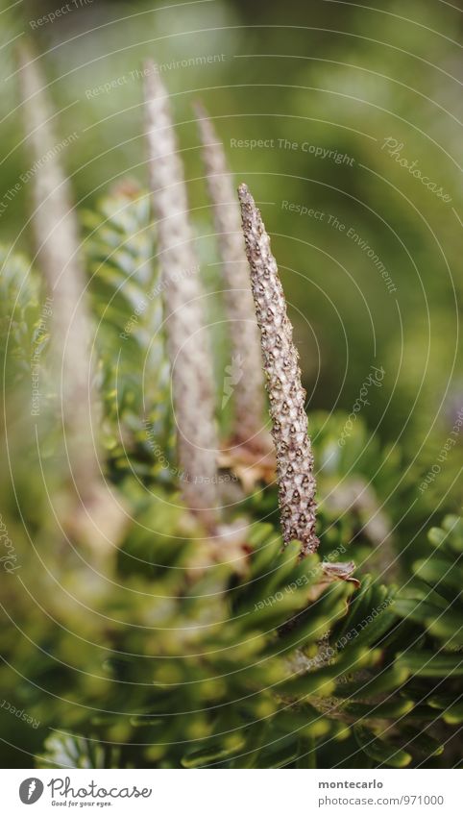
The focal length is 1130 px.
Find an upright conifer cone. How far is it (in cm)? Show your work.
Position in the image: (69, 318)
Edge pixels: (23, 45), (100, 553)
Apparent size = sqrt((100 - 23)^2 + (553 - 45)^2) = 514 px
Real size ≈ 6.0 cm
Depth = focal length * real size / apparent size = 1130 * 6.0 / 514 = 13.2 cm
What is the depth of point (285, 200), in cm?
15.5
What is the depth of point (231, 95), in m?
0.161
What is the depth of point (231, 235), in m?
0.132
